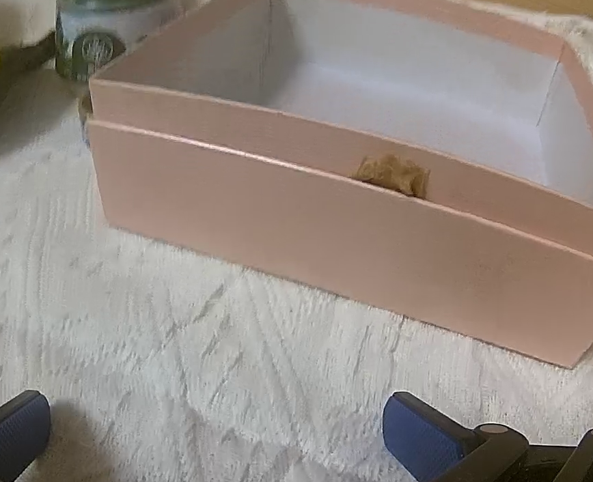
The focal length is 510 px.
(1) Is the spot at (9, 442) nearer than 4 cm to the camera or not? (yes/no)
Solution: No
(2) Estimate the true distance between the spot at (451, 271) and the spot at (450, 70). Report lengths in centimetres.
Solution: About 19.3 cm
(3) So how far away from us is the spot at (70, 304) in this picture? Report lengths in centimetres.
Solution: About 16.9 cm
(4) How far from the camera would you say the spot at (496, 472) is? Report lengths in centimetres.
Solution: About 7.4 cm
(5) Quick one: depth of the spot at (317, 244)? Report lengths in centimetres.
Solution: About 17.3 cm
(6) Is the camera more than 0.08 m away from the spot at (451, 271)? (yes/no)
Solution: Yes
